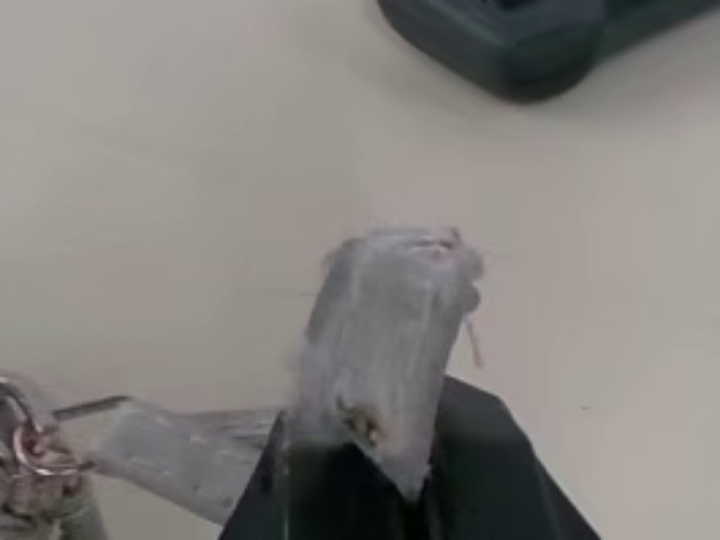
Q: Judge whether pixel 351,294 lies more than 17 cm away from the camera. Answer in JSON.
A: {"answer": false}
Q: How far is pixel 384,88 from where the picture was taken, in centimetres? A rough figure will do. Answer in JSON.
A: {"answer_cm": 39}
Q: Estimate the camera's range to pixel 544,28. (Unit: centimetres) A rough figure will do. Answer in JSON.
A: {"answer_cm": 33}
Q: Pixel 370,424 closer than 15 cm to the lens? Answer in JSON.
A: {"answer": true}
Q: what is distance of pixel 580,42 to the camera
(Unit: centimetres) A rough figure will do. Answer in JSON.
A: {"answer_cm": 33}
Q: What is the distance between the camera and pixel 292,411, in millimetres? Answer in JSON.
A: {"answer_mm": 79}
